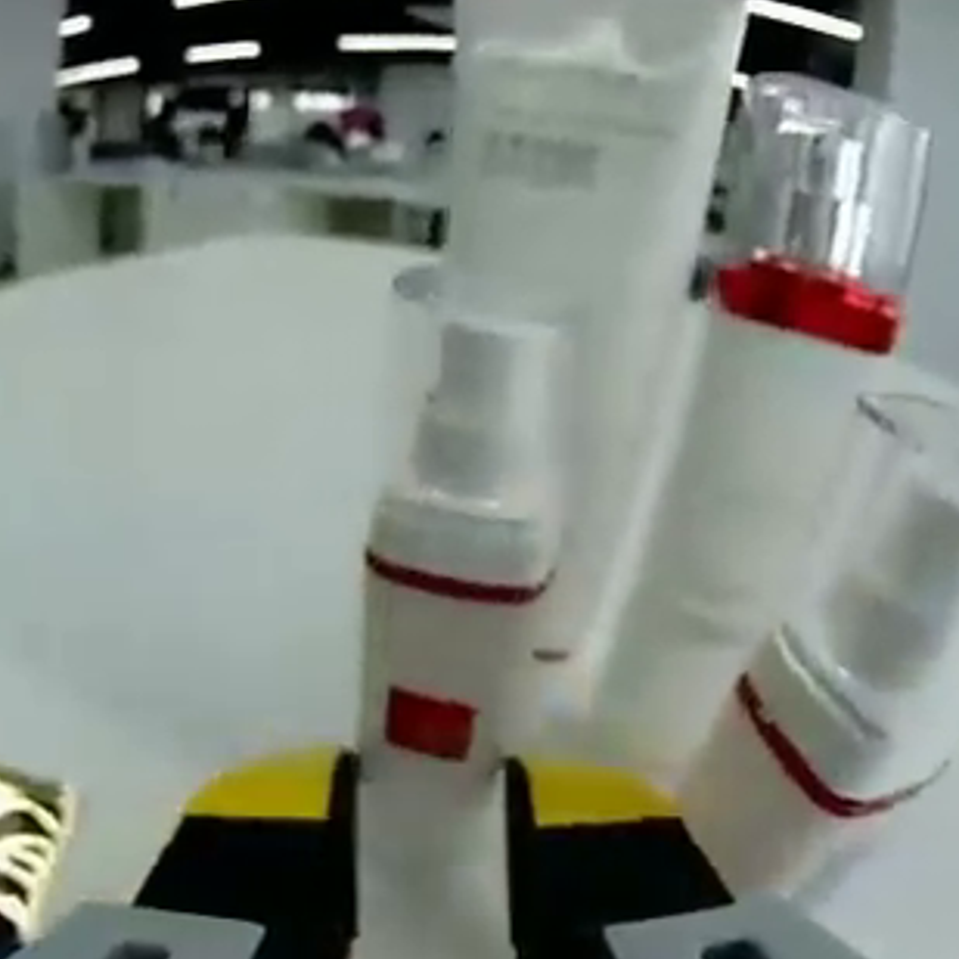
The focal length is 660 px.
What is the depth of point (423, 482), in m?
0.09
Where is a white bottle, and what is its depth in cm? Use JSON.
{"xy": [463, 529], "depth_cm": 9.1}
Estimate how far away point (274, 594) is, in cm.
21.4
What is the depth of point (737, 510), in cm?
12.3
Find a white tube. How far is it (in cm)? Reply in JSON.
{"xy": [594, 57], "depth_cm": 10.4}
